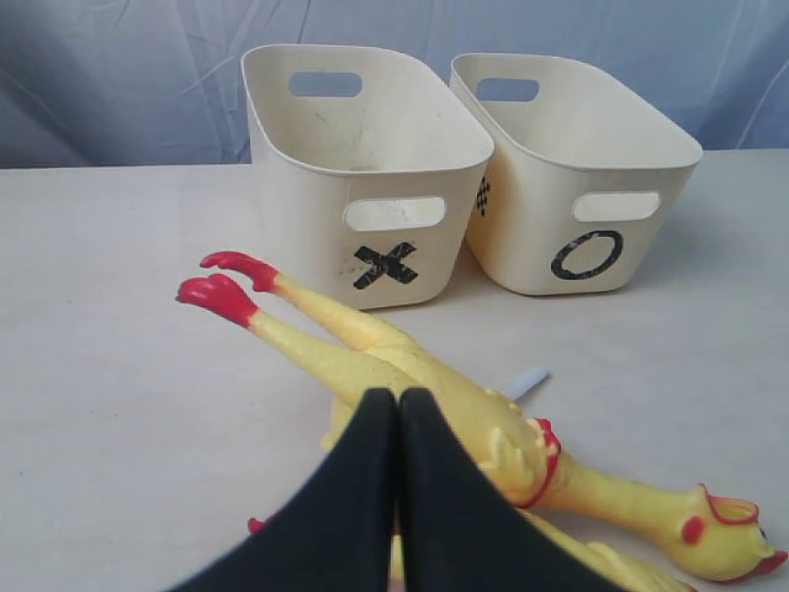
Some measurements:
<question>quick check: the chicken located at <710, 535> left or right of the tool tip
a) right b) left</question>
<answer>a</answer>
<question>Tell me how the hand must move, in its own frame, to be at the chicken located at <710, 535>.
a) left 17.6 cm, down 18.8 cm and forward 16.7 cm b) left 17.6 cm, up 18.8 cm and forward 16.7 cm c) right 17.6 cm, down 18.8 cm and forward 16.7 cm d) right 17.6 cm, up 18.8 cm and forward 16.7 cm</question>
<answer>c</answer>
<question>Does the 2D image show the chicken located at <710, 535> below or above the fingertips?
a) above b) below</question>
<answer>b</answer>
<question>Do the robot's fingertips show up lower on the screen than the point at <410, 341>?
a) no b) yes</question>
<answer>b</answer>
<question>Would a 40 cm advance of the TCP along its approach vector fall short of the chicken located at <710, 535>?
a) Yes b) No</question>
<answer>b</answer>
